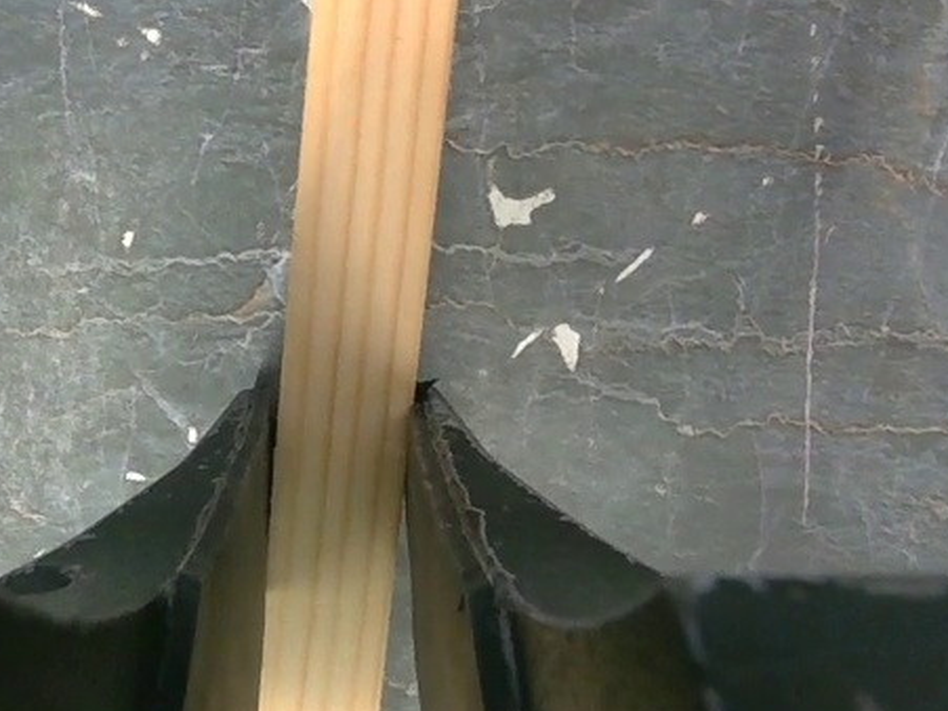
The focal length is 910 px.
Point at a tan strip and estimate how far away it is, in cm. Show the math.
Pixel: (337, 688)
Endpoints: (288, 292), (424, 306)
Span in the image = sqrt((424 - 288)**2 + (306 - 292)**2) = 137 px
True span ~ 2.2 cm
Depth = focal length * true span / span in the image = 910 * 2.2 / 137 = 14.6 cm
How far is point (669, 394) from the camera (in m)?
0.157
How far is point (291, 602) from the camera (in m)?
0.148
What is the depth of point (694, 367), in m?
0.156
